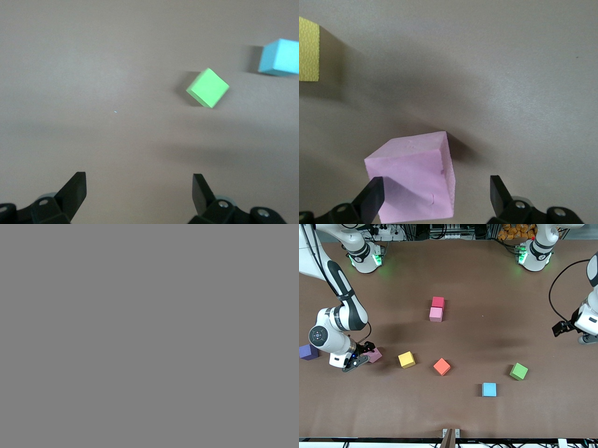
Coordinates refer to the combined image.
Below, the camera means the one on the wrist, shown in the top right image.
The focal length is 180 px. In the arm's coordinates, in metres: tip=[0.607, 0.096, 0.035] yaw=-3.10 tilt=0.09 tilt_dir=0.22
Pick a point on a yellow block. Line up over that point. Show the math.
Yellow block: at (308, 49)
Spot straight below the gripper: (437, 178)
Offset right in the image ≈ -0.133 m
Offset up in the image ≈ 0.122 m
Image right, in the arm's axes = (cos(yaw), sin(yaw)) = (cos(-3.10), sin(-3.10)) = (-0.999, -0.042)
Image up, in the arm's axes = (-sin(yaw), cos(yaw)) = (0.042, -0.999)
Move = offset right × image right + offset up × image up = -0.133 × (-0.999, -0.042) + 0.122 × (0.042, -0.999) = (0.138, -0.116) m
Goal = tip + move = (0.607, 0.096) + (0.138, -0.116) = (0.745, -0.020) m
Length of the move = √(0.138² + (-0.116)²) = 0.180 m
Lined up already (within 0.02 m)? 0.180 ≥ 0.02, so no
